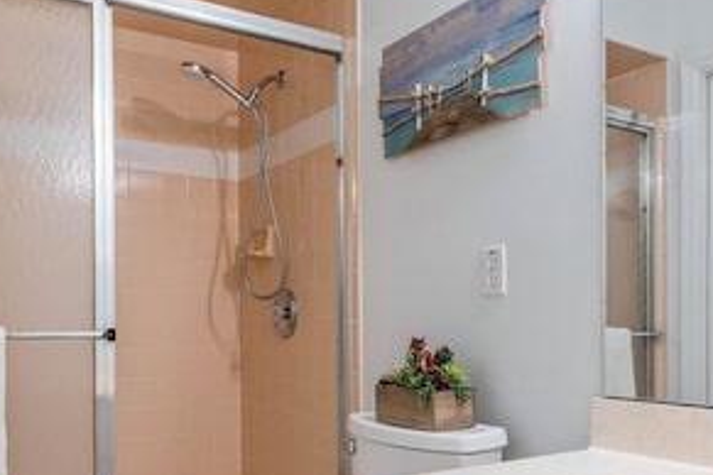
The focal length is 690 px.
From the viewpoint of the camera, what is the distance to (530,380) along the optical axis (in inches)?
58.8

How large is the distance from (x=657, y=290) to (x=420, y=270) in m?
0.67

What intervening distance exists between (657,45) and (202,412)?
1.95 meters

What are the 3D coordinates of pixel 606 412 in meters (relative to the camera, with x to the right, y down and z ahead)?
(0.47, 0.34, 1.31)

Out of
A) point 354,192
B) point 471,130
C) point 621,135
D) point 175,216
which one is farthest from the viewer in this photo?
point 175,216

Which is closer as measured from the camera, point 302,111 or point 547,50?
point 547,50

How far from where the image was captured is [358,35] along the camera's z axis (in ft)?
7.11

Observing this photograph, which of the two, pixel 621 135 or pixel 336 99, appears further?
pixel 336 99

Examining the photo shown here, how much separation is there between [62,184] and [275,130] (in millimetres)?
982

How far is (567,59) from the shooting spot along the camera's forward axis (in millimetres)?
1484

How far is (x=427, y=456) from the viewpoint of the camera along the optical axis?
1446 mm

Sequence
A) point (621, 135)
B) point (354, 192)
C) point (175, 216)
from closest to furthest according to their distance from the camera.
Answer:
point (621, 135) → point (354, 192) → point (175, 216)

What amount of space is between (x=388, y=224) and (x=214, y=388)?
1.09 meters

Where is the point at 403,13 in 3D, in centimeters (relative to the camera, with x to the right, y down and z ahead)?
(12, -60, 198)

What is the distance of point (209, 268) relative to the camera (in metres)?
2.65

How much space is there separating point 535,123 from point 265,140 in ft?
4.23

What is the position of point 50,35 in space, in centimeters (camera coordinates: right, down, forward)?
(-77, -49, 174)

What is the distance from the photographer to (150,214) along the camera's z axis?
2.54 metres

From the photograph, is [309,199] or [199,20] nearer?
[199,20]

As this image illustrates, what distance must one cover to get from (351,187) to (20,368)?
1065mm

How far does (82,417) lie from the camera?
1662mm

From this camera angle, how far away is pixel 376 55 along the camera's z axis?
2.09 m

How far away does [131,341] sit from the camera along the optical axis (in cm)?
245
